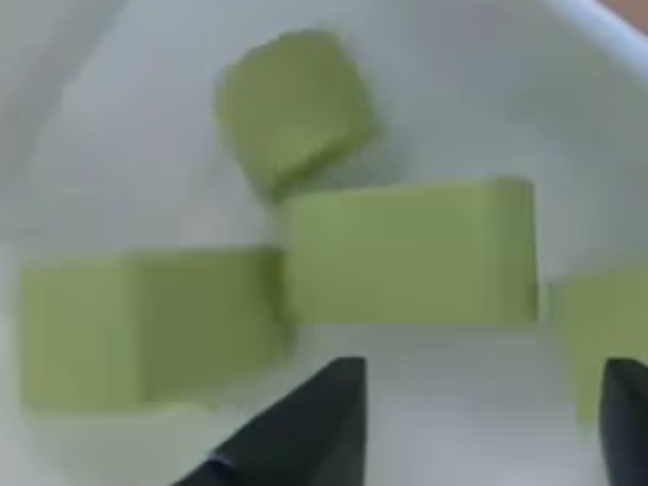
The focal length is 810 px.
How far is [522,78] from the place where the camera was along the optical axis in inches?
7.22

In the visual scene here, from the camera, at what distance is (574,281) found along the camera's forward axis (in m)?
0.160

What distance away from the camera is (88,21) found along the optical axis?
0.224 metres

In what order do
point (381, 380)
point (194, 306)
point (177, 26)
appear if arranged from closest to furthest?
point (194, 306)
point (381, 380)
point (177, 26)

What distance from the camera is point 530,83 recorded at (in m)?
0.183

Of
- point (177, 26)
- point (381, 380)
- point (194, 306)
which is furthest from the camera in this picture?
point (177, 26)

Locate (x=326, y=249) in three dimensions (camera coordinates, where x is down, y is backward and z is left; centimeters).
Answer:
(0.1, -16.8, -0.1)

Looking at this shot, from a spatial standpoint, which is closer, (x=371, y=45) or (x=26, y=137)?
(x=371, y=45)

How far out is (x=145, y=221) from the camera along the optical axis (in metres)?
0.223

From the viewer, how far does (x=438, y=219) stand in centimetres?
15.2

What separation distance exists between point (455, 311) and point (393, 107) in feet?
0.210

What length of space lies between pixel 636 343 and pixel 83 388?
112 millimetres

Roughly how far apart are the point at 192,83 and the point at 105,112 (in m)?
0.027

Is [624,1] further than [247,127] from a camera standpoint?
No

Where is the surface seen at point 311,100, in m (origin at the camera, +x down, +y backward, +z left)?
(-0.034, -0.195, 0.002)

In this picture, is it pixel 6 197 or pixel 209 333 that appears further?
pixel 6 197

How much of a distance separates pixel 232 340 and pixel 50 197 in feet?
0.272

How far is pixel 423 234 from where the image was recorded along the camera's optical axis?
0.154 metres

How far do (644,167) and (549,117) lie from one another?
24 millimetres

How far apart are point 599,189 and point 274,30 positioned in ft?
0.299

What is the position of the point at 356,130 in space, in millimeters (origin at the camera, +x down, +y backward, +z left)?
(-27, -193, -8)

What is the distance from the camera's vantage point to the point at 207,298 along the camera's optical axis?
0.584 ft

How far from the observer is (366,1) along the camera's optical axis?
0.653 feet
